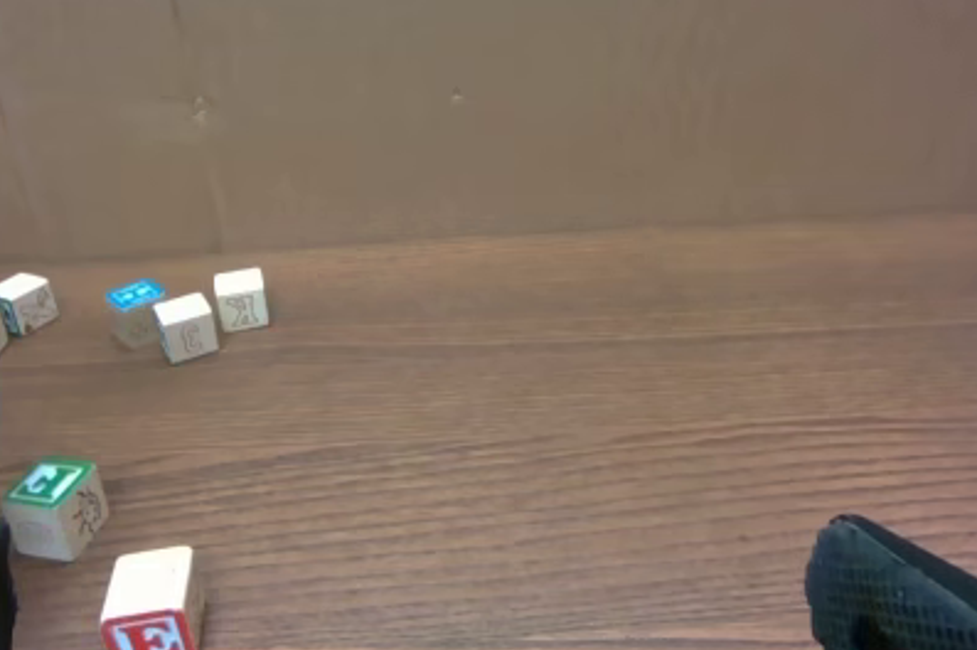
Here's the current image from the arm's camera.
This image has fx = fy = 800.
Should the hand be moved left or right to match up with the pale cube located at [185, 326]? Left
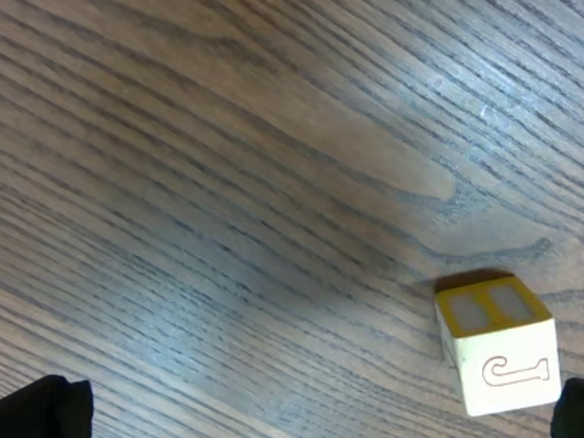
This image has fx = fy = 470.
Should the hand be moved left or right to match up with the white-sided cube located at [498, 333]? Right
